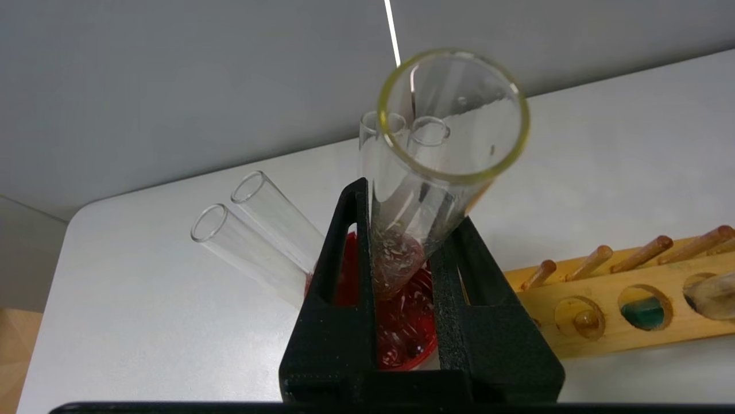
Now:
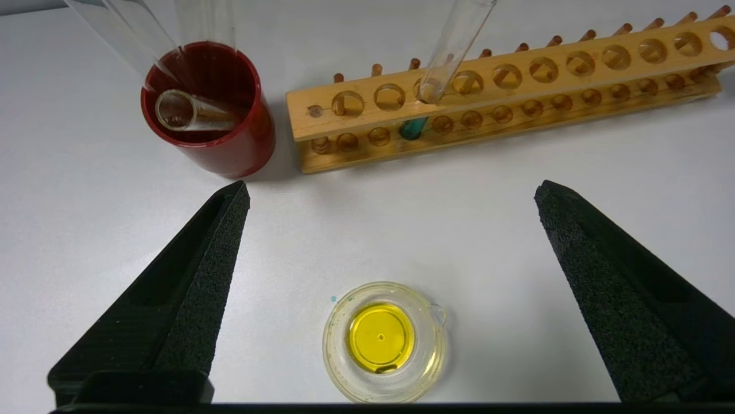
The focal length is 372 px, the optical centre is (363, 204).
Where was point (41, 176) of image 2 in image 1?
[186, 354]
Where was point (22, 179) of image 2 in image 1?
[170, 355]
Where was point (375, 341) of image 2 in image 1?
out of view
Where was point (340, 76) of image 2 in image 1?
[551, 264]
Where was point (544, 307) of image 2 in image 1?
out of view
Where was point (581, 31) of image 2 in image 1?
out of view
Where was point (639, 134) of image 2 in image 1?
out of view
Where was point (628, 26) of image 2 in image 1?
out of view
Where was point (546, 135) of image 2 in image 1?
out of view
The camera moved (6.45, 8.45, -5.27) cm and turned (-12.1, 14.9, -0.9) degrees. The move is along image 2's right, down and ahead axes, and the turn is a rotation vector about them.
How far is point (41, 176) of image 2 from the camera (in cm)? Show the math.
Same point in image 1: (186, 354)
Lens distortion: small
Corrected for the turn = (186, 354) rotated by (12.1, -14.9, 0.9) degrees = (63, 282)
Parallax in y = 282 − 176 = 106 px
Pixels from centre = 282 − 204 = 78 px
Depth = (focal length × move down − pixels from centre × move ahead) ÷ parallax = (372 × 8.45 − 78 × (-5.27)) ÷ 106 = (3143.4 − (-411.06)) ÷ 106 = 3554.46 ÷ 106 = 33.5 cm
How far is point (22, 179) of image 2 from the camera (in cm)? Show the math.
Same point in image 1: (170, 355)
Lens distortion: small
Corrected for the turn = (170, 355) rotated by (12.1, -14.9, 0.9) degrees = (42, 285)
Parallax in y = 285 − 179 = 106 px
Pixels from centre = 285 − 204 = 81 px
Depth = (focal length × move down − pixels from centre × move ahead) ÷ parallax = (372 × 8.45 − 81 × (-5.27)) ÷ 106 = (3143.4 − (-426.87)) ÷ 106 = 3570.27 ÷ 106 = 33.7 cm
